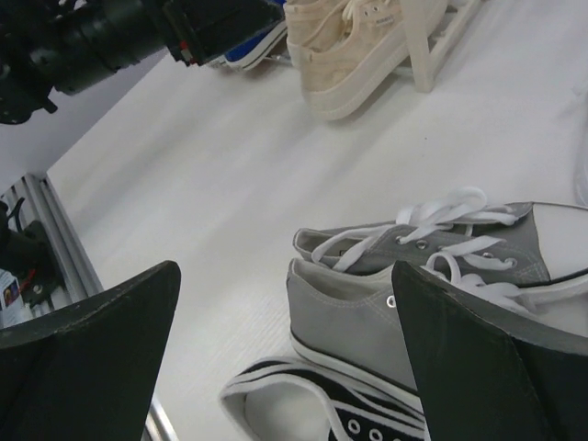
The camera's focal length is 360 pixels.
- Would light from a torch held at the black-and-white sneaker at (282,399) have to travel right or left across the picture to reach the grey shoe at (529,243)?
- right
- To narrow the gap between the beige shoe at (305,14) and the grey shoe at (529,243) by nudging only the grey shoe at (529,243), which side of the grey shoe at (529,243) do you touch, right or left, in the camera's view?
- right
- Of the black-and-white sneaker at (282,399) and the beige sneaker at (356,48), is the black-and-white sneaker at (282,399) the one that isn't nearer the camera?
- no
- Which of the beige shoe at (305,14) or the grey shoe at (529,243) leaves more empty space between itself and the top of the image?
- the grey shoe
